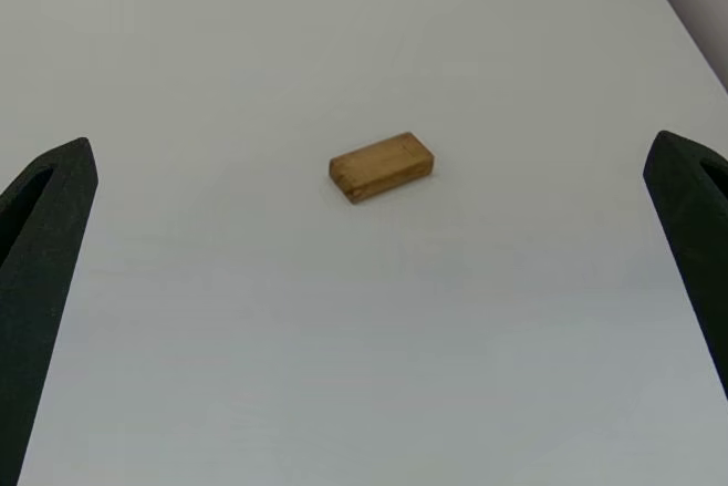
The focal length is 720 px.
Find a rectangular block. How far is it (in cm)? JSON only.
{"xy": [386, 163], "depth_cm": 44.1}
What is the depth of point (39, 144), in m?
0.486
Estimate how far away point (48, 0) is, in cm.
64.0
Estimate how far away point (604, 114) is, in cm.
50.4
